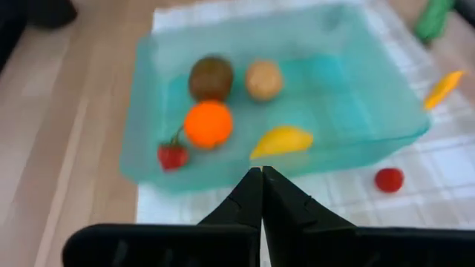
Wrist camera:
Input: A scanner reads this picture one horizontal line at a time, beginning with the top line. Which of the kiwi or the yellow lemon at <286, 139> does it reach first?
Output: the kiwi
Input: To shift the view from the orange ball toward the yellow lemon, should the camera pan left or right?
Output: right
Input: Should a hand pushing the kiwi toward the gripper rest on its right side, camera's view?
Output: no
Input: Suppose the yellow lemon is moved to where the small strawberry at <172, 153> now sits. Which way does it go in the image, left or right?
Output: left
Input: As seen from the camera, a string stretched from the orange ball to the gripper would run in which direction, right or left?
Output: right
